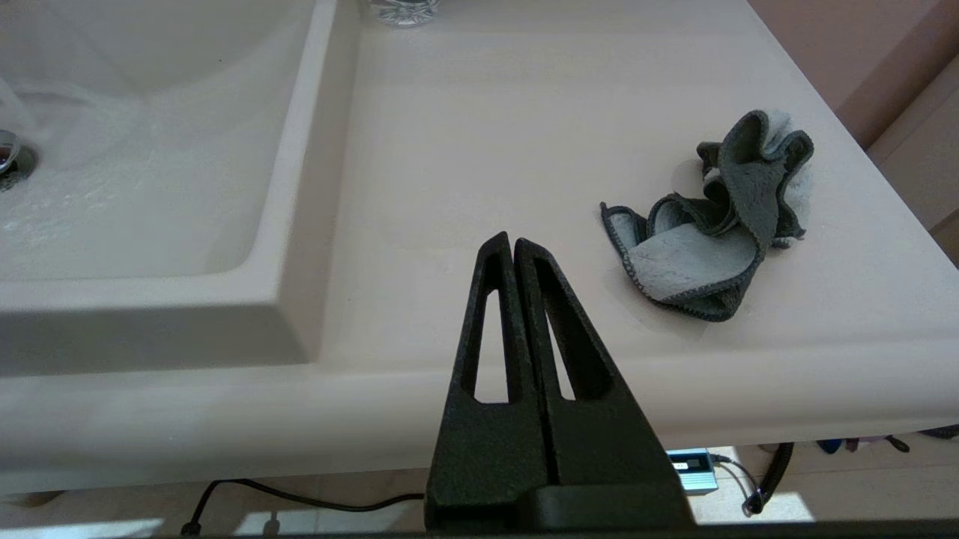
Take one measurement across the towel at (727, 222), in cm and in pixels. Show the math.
Real size ≈ 9.7 cm
Opposite edges: (632, 281), (788, 185)
Size in pixels = sqrt((788 - 632)^2 + (281 - 185)^2) = 183 px
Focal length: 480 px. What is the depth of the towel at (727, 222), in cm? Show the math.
Depth = focal length * real size / size in pixels = 480 * 9.7 / 183 = 25.4 cm
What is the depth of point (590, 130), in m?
0.359
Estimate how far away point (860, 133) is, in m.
0.766
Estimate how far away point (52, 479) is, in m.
0.233
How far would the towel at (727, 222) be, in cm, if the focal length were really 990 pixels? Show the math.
Depth = focal length * real size / size in pixels = 990 * 9.7 / 183 = 52.5 cm
